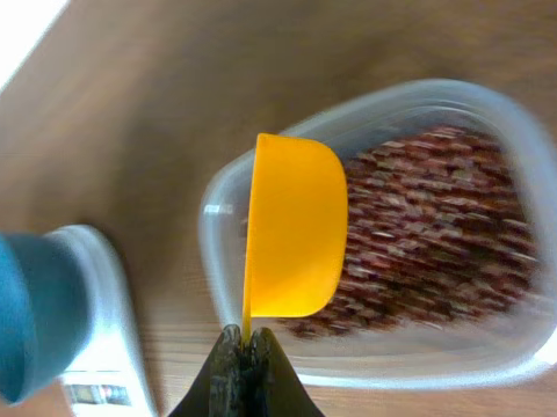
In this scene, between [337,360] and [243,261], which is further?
[243,261]

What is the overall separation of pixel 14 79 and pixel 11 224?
0.715 feet

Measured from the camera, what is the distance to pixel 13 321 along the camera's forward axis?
0.406 meters

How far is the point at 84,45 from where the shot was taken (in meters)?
0.406

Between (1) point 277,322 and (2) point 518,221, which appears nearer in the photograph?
(2) point 518,221

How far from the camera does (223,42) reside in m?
0.293

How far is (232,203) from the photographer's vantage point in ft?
0.684

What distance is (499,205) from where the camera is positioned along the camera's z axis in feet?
0.536

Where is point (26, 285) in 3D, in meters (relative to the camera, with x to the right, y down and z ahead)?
(-0.210, 0.064, 0.298)

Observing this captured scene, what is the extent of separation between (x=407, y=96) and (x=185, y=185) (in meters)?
0.224

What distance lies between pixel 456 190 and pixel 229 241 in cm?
11.8

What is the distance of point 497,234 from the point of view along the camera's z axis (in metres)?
0.164

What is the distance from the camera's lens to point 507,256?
160 millimetres

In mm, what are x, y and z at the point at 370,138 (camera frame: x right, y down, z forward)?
(43, -33, 178)

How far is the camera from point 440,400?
21.8 cm

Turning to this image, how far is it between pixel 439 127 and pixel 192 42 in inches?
8.95

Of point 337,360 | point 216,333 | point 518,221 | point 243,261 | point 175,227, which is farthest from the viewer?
point 175,227
